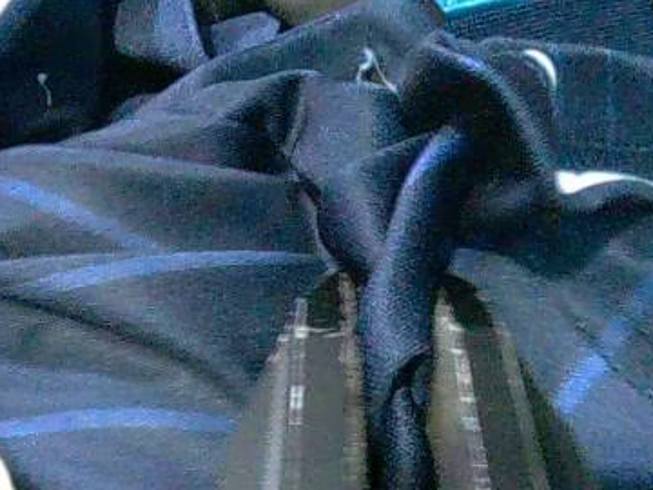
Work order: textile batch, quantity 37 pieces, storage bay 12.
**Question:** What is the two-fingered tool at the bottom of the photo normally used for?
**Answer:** Gripping and picking things up

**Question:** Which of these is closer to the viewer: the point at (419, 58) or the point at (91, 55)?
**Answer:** point at (419, 58)

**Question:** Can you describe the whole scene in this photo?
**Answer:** Dark navy fabric with lighter blue stripes fills most of the view, lying in loose folds. Two gripper fingers reach in from the bottom edge, with a bunched ridge of the cloth standing up between them. A bit of bright teal shows at the top edge.

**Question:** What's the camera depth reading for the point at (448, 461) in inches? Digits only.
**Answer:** 3.1

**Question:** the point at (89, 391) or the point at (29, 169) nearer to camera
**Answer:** point at (89, 391)

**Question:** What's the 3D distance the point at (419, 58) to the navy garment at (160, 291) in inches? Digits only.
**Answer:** 2.1

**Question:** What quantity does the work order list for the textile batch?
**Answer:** 37 pieces

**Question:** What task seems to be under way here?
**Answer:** A gripper seems to be grasping or handling a piece of cloth.

